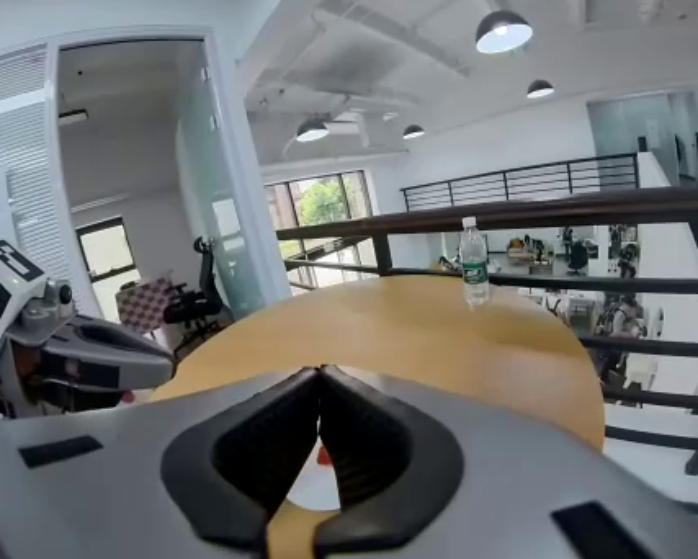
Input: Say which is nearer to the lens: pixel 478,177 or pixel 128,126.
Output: pixel 128,126
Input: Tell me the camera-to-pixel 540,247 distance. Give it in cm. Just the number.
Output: 430
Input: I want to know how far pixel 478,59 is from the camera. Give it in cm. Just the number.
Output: 321
